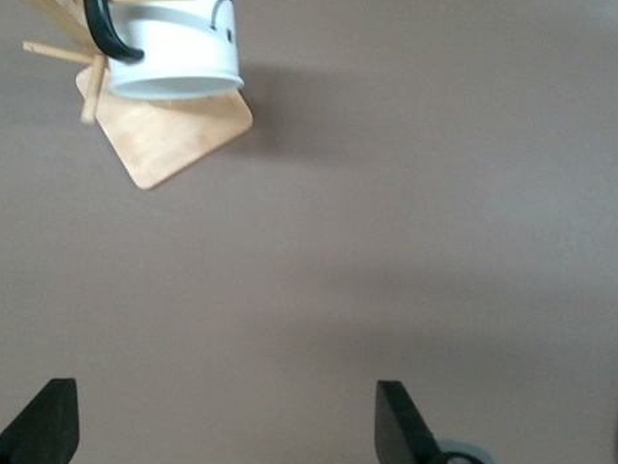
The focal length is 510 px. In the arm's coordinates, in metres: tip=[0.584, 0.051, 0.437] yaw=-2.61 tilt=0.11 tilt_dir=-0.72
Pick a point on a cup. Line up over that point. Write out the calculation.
Cup: at (171, 50)
Spot straight below the gripper: (264, 275)
Gap right in the picture ≈ -0.047 m
Gap up in the picture ≈ 0.168 m
Picture right, in the arm's axes = (cos(yaw), sin(yaw)) = (cos(-2.61), sin(-2.61)) = (-0.862, -0.507)
Picture up, in the arm's axes = (-sin(yaw), cos(yaw)) = (0.507, -0.862)
Move = gap right × picture right + gap up × picture up = -0.047 × (-0.862, -0.507) + 0.168 × (0.507, -0.862) = (0.126, -0.121) m
Target = tip + move = (0.584, 0.051) + (0.126, -0.121) = (0.710, -0.070) m
Distance to move = √(0.126² + (-0.121)²) = 0.175 m
Lined up to begin with (within 0.02 m)? 0.175 ≥ 0.02, so no
